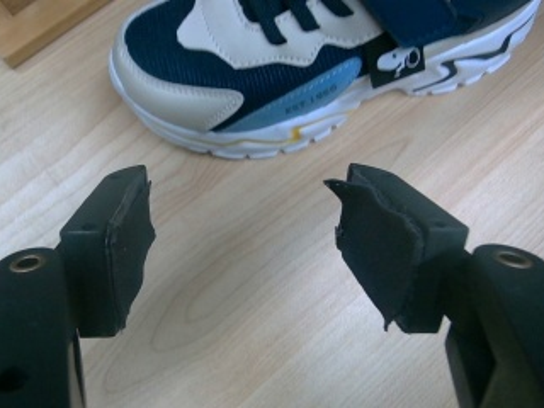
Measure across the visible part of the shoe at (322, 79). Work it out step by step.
Actual size ≈ 19.8 cm
Edges: (113, 79), (476, 79)
Size in the image = 476 - 113 = 363 px
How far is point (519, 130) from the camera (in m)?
0.203
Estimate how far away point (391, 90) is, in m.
0.209
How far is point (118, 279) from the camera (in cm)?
8.1
